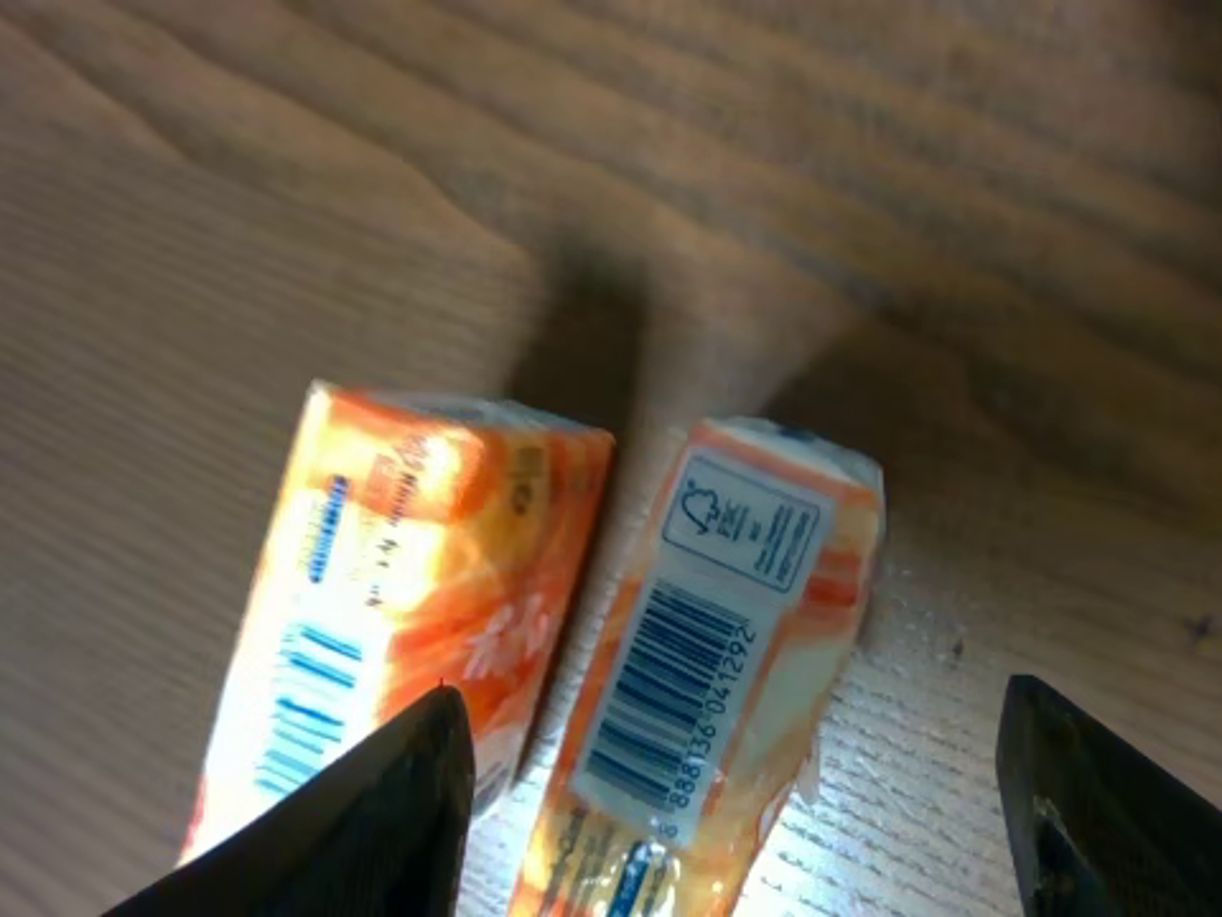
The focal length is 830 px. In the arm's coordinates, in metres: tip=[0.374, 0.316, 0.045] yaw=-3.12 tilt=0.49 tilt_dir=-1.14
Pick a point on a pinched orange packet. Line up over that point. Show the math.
Pinched orange packet: at (441, 487)
Going straight down, the gripper lands at: (718, 758)
Gap right in the picture ≈ -0.035 m
Gap up in the picture ≈ 0.031 m
Picture right, in the arm's axes = (cos(yaw), sin(yaw)) = (cos(-3.12), sin(-3.12)) = (-1.000, -0.022)
Picture up, in the arm's axes = (-sin(yaw), cos(yaw)) = (0.022, -1.000)
Move = gap right × picture right + gap up × picture up = -0.035 × (-1.000, -0.022) + 0.031 × (0.022, -1.000) = (0.036, -0.030) m
New position = tip + move = (0.374, 0.316) + (0.036, -0.030) = (0.410, 0.286) m
Length of the move = √(0.036² + (-0.030)²) = 0.047 m
Lined up before moving (within 0.02 m)? 0.047 ≥ 0.02, so no
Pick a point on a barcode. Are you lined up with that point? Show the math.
Barcode: at (324, 661)
Going straight down, the gripper lands at: (718, 758)
Gap right in the picture ≈ -0.052 m
Gap up in the picture ≈ 0.009 m
Picture right, in the arm's axes = (cos(yaw), sin(yaw)) = (cos(-3.12), sin(-3.12)) = (-1.000, -0.022)
Picture up, in the arm's axes = (-sin(yaw), cos(yaw)) = (0.022, -1.000)
Move = gap right × picture right + gap up × picture up = -0.052 × (-1.000, -0.022) + 0.009 × (0.022, -1.000) = (0.052, -0.008) m
New position = tip + move = (0.374, 0.316) + (0.052, -0.008) = (0.426, 0.308) m
Length of the move = √(0.052² + (-0.008)²) = 0.053 m
Lined up (within 0.02 m)? 0.053 ≥ 0.02, so no
